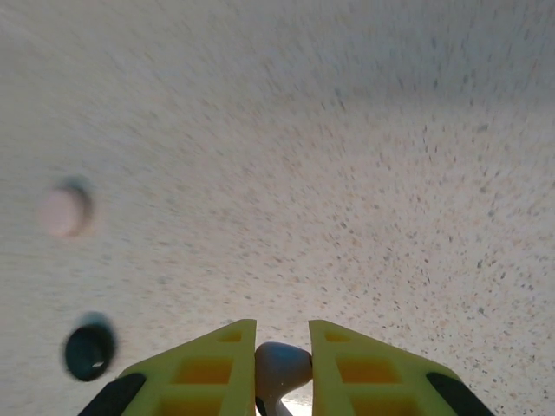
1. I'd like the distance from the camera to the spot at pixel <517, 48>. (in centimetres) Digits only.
23.8
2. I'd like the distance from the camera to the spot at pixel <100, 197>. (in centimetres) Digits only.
32.6
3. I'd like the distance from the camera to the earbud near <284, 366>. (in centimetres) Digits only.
8.8
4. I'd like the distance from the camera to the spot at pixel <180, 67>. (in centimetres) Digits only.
31.1
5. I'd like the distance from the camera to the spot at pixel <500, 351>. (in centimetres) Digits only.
23.0
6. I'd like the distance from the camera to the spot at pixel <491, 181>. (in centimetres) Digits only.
23.7
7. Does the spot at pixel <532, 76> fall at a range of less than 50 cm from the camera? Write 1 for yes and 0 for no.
1
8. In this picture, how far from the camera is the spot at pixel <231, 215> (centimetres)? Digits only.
28.9
